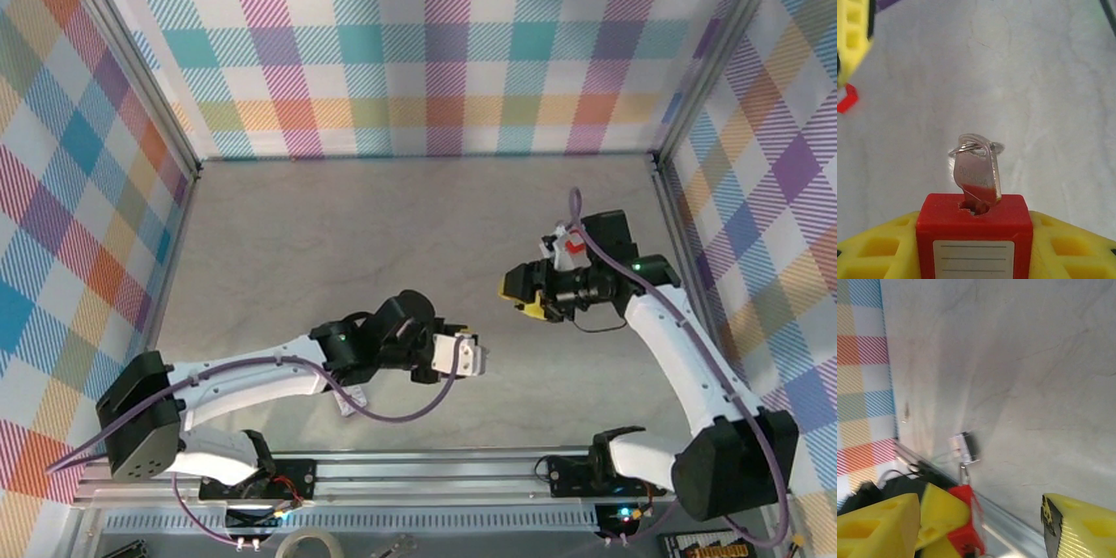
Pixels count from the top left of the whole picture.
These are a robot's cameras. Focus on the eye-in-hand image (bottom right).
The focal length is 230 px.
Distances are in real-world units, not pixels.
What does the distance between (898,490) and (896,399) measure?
0.590 metres

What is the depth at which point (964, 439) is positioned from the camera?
0.418 metres

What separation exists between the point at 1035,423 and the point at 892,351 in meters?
0.535

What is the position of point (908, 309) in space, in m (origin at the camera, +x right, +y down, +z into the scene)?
(-0.164, -0.266, 0.551)

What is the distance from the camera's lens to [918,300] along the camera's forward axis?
50.7 cm

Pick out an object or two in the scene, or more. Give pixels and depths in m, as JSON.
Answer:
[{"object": "padlock", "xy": [967, 537], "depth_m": 0.167}]

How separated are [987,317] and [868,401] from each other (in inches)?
22.21

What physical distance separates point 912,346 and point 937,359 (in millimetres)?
126

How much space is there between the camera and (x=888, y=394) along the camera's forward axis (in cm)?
79.1

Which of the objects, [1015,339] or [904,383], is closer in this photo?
[1015,339]

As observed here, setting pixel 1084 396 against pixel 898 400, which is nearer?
pixel 1084 396

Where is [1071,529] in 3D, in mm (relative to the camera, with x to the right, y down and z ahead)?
(27, 32, 65)

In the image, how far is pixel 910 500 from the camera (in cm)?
8.4

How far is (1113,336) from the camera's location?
0.220m

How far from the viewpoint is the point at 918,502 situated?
9.2cm

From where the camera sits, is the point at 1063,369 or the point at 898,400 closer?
the point at 1063,369

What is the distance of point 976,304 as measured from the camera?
14.29 inches

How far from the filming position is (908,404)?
65.8 cm
